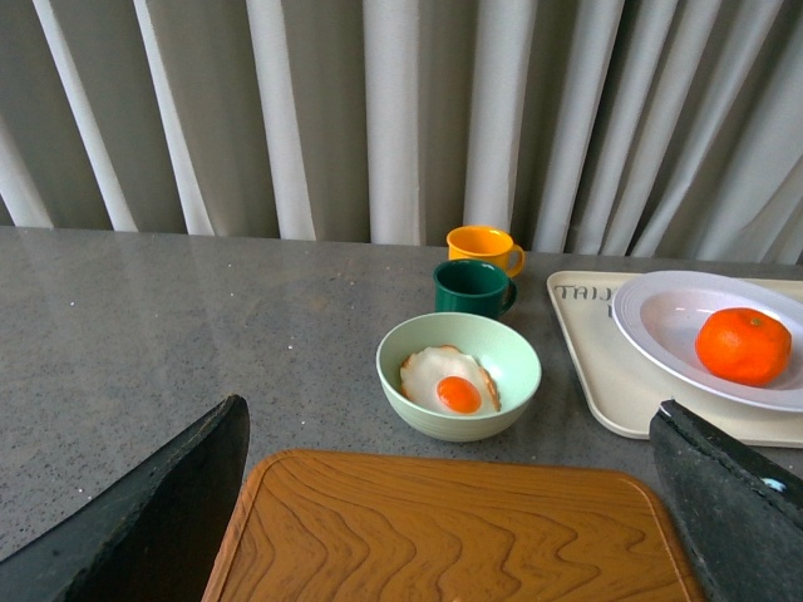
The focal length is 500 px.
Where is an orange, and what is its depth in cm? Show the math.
Location: (743, 345)
Endpoints: (732, 380), (755, 310)
Apparent span = sqrt((755 - 732)**2 + (380 - 310)**2) = 74 px
Actual span ~ 6.8 cm
Depth = focal length * actual span / apparent span = 500 * 6.8 / 74 = 45.9 cm
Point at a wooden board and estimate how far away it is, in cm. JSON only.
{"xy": [330, 526], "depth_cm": 32.1}
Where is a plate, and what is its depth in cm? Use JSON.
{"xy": [661, 307], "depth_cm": 55.3}
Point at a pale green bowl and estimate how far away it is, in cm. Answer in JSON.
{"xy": [503, 351], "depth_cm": 44.1}
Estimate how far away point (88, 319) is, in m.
0.54
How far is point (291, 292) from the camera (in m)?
0.59
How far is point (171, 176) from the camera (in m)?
0.71
